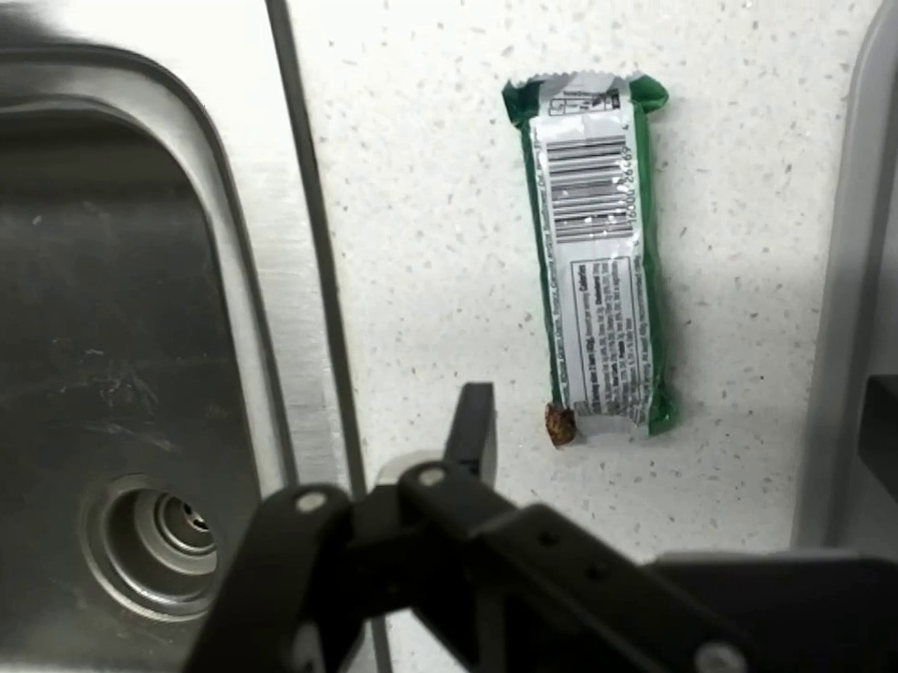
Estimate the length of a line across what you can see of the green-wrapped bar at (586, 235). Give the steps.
Real size ≈ 13.0 cm
Endpoints: (584, 72), (590, 434)
Size in the image = √((590 - 584)² + (434 - 72)²) = 362 px
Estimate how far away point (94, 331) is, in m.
0.432
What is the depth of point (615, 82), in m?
0.209
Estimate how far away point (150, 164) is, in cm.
39.2
